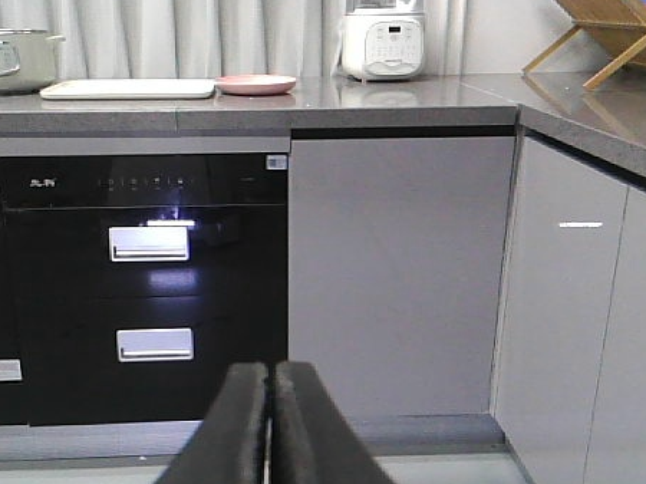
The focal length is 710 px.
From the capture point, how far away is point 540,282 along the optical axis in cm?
138.3

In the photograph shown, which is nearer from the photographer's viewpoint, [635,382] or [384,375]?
[635,382]

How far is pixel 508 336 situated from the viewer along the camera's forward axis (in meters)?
1.524

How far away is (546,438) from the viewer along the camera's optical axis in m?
1.389

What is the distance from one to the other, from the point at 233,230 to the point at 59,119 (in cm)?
40.4

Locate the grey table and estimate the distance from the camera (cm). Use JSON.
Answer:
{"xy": [388, 99], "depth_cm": 155.2}

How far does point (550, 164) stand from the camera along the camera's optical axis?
1349 millimetres

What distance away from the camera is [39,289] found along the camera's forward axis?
1.430 m

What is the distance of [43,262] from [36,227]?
0.074 m

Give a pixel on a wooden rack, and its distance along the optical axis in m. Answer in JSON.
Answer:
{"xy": [618, 7], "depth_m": 1.661}

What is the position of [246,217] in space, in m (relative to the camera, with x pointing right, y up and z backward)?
(-0.162, 0.052, -1.499)

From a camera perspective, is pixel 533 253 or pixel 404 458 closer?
pixel 533 253

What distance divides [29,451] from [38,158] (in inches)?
26.82

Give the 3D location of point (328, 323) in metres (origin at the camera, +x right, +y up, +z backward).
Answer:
(0.011, -0.176, -1.528)

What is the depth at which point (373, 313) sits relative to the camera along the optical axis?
1530 mm

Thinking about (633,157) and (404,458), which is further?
(404,458)

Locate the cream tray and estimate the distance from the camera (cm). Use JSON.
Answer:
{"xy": [128, 88], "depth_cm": 166.2}

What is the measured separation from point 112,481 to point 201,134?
793 millimetres

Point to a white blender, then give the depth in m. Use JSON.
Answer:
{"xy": [385, 7], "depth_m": 1.864}

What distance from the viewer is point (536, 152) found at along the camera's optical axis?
1.414 metres

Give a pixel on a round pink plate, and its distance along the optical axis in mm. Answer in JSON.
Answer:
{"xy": [254, 85], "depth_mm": 1583}

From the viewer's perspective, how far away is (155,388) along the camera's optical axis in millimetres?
1538
